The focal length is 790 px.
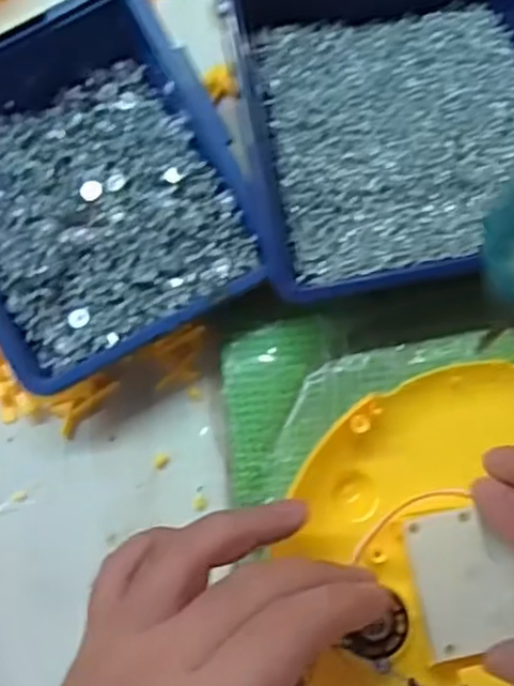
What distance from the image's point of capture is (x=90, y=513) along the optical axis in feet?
1.155

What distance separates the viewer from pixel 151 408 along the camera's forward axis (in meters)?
0.362

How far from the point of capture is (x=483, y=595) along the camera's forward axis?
0.937 feet

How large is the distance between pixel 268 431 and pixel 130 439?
6.4 cm

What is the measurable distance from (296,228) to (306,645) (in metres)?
0.168

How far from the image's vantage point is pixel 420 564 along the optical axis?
29.4 cm

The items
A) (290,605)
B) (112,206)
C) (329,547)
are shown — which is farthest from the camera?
(112,206)

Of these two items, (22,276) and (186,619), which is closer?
(186,619)

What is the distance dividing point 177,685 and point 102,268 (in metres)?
0.179

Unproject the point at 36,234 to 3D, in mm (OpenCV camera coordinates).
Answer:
(-93, -45, 344)

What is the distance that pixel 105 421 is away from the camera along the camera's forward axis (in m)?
0.361

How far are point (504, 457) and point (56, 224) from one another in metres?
0.210

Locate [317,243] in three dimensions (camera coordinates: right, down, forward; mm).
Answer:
(26, -41, 333)

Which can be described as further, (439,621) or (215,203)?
(215,203)

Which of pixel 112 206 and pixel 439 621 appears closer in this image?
pixel 439 621

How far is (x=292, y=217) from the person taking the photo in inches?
13.11

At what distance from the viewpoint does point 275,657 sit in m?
0.238

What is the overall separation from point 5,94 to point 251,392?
169 mm

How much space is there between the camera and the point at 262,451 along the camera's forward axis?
341mm

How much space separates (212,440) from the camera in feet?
1.171

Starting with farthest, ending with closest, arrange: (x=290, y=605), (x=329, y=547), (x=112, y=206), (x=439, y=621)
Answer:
(x=112, y=206) > (x=329, y=547) > (x=439, y=621) > (x=290, y=605)

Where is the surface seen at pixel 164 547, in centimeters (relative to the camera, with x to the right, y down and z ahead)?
(-3.2, 7.1, 27.2)
